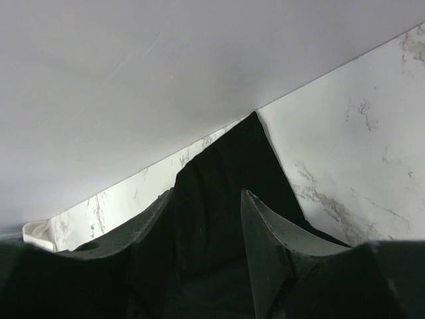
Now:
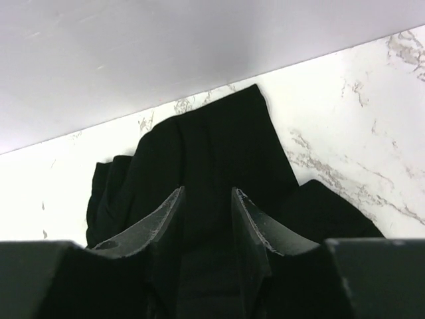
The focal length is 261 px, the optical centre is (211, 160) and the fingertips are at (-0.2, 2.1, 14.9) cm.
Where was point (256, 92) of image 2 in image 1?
[256, 119]
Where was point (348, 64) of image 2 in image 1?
[353, 81]
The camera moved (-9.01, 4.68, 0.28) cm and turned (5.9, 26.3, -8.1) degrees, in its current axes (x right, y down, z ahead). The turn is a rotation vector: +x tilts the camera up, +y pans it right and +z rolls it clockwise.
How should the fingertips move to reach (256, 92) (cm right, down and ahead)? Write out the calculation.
In image 1: (256, 119)
Lens distortion: small
With the camera's turn undone = (256, 119) rotated by (-5.9, -26.3, 8.1) degrees = (138, 144)
Disparity in x = 138 - 256 = -118 px
Pixels from centre = 138 - 211 = -73 px
Depth = (focal length × move right - pixels from centre × move ahead) / disparity = (261 × (-9.01) - (-73) × 0.28) / (-118) = (-2351.61 - (-20.44)) / (-118) = -2331.17 / (-118) = 19.8 cm
Right of the camera = (x - centre x) × depth / focal length = (256 - 211) × 19.8 / 261 = 3.4 cm
Down from the camera = (y - centre y) × depth / focal length = (92 - 160) × 19.8 / 261 = -5.2 cm
Offset = (right, down, depth) - fingertips = (3.4, -5.2, 19.8) - (-0.2, 2.1, 14.9) = (3.6, -7.3, 4.9) cm
Is that point where the fingertips would close? no
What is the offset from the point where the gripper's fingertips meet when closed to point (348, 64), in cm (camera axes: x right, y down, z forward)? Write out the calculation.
In image 1: (353, 81)
Lens distortion: small
With the camera's turn undone = (353, 81) rotated by (-5.9, -26.3, 8.1) degrees = (226, 128)
Disparity in x = 226 - 348 = -122 px
Pixels from centre = 226 - 211 = 15 px
Depth = (focal length × move right - pixels from centre × move ahead) / disparity = (261 × (-9.01) - 15 × 0.28) / (-122) = (-2351.61 - 4.2) / (-122) = -2355.81 / (-122) = 19.3 cm
Right of the camera ≈ 10.3 cm
Down from the camera ≈ -7.1 cm
Offset = (right, down, depth) - fingertips = (10.3, -7.1, 19.3) - (-0.2, 2.1, 14.9) = (10.5, -9.2, 4.4) cm
Is that point where the fingertips would close? no
